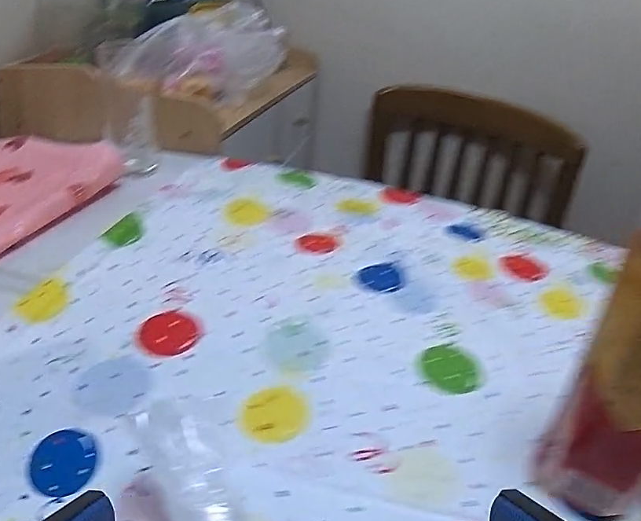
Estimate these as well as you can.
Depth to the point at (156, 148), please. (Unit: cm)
64.1cm
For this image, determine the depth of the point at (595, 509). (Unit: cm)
26.5cm
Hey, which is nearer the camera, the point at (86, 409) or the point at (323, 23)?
The point at (86, 409)
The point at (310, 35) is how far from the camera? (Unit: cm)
118.6cm
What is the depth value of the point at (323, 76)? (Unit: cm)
122.2cm
